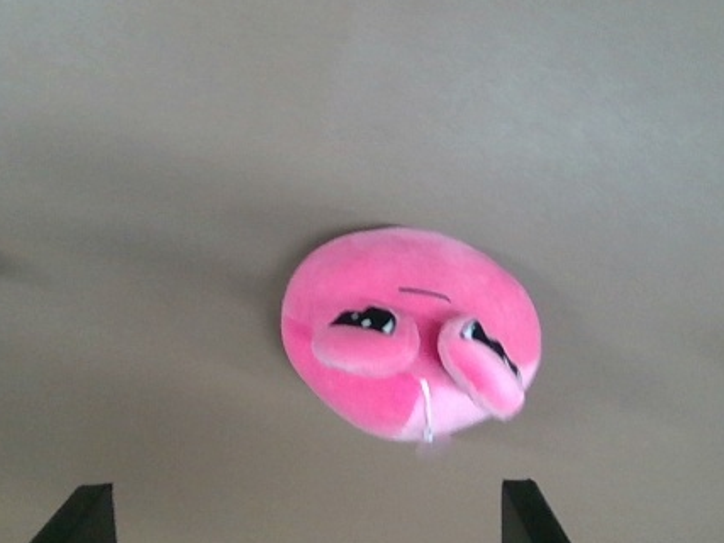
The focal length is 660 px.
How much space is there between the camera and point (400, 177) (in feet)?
1.766

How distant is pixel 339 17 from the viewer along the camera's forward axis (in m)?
0.519

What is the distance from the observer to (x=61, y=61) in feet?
1.790

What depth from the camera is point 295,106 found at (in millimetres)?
535

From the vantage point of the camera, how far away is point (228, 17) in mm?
527

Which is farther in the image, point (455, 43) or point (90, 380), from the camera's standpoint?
point (90, 380)

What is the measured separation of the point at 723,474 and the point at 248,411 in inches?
16.13

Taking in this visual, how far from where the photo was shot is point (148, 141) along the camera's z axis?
552 mm

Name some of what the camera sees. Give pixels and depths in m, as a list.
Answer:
- pink toy (411, 333): 0.380 m

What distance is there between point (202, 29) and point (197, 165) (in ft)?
0.364

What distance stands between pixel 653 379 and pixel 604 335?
0.056m

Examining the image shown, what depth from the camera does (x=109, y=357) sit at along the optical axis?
0.591 meters

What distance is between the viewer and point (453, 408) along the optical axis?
41.8cm

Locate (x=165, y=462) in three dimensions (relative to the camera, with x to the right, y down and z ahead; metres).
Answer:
(-0.181, 0.176, 0.605)

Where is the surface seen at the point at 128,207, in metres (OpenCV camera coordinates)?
(-0.203, -0.055, 0.564)

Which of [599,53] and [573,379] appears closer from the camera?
[599,53]

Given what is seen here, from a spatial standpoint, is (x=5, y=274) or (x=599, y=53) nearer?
(x=599, y=53)

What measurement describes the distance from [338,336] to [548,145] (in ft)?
0.848
